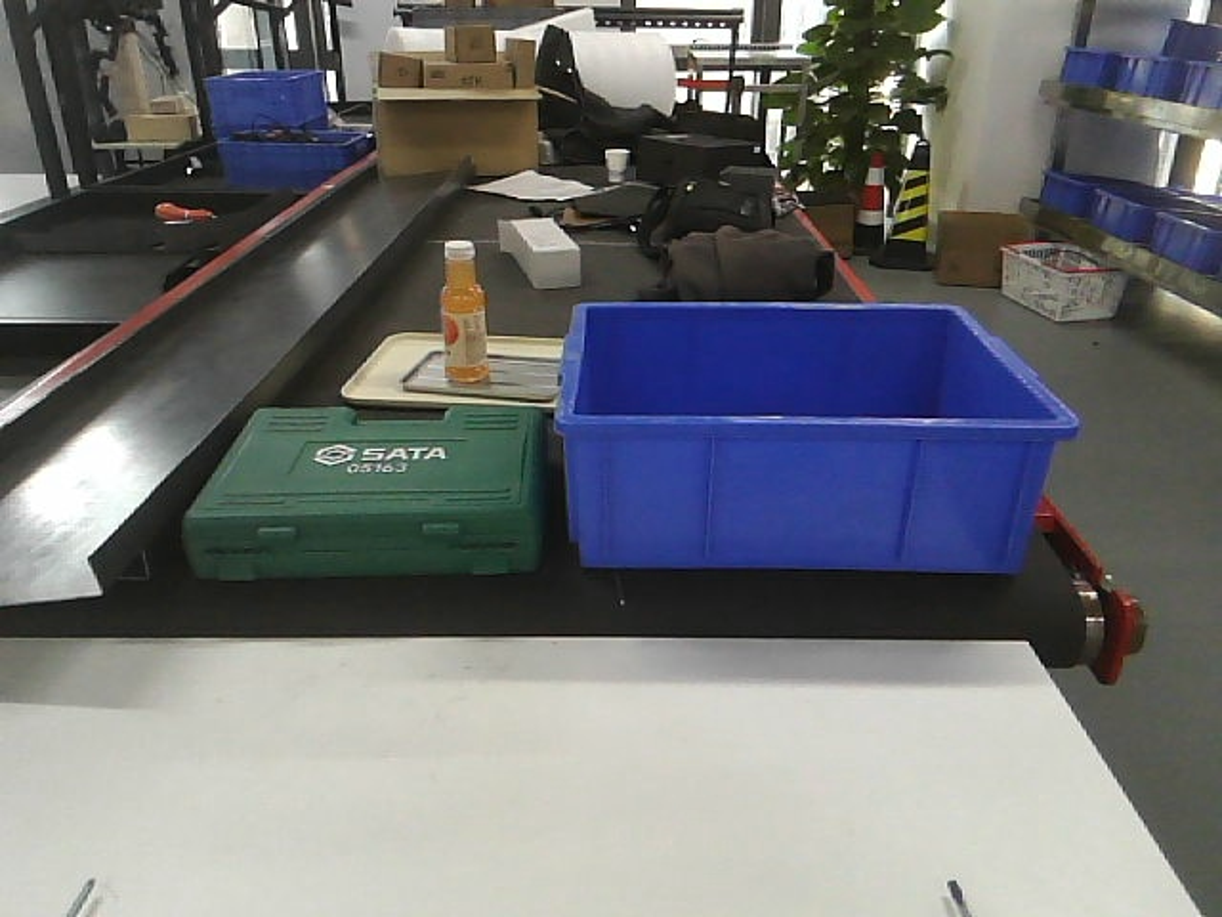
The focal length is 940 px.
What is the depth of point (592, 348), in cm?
117.4
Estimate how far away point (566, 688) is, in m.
0.857
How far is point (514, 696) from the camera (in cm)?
84.6
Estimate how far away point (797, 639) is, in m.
0.910
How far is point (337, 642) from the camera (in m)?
0.917
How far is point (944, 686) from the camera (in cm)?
86.0
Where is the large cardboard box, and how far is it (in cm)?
(419, 132), 270.2 cm
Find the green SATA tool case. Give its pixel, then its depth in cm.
(279, 493), 94.8 cm
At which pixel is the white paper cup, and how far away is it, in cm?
(615, 161), 267.9 cm
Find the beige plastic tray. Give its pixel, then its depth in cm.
(379, 377), 138.3 cm
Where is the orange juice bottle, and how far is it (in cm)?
(464, 302), 132.6 cm
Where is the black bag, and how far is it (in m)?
(741, 197), 2.136 m
